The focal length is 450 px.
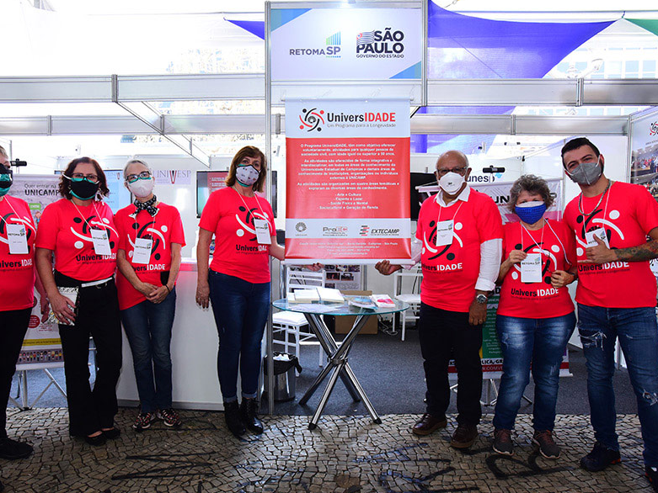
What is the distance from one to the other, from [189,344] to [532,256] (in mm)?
2246

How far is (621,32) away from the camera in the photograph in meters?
6.10

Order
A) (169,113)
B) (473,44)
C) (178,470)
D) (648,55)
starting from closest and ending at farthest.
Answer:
(178,470)
(473,44)
(169,113)
(648,55)

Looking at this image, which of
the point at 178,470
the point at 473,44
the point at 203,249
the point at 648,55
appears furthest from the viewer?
the point at 648,55

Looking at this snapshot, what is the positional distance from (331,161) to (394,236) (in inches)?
24.9

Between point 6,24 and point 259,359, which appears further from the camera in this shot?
point 6,24

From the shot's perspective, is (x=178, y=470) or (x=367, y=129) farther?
(x=367, y=129)

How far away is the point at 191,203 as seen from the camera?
7.53 metres

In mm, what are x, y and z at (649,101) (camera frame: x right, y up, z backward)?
(2347, 1067, -3545)

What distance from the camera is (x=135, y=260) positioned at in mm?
2610

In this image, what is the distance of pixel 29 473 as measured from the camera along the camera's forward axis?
7.24ft

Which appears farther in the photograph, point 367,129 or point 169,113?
point 169,113

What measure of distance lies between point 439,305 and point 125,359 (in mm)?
2171

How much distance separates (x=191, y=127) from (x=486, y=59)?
321cm

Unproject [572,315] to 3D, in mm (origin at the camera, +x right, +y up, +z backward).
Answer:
(1310, -379, -2542)

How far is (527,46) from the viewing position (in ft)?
11.6

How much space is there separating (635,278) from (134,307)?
2.67 meters

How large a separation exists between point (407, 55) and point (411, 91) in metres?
0.22

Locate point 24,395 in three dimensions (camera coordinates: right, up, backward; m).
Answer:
(-2.19, -1.07, -3.08)

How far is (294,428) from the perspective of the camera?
2.88 m

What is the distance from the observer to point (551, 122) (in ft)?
16.7

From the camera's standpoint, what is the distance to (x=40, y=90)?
3.42 metres

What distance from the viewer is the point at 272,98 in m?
2.99
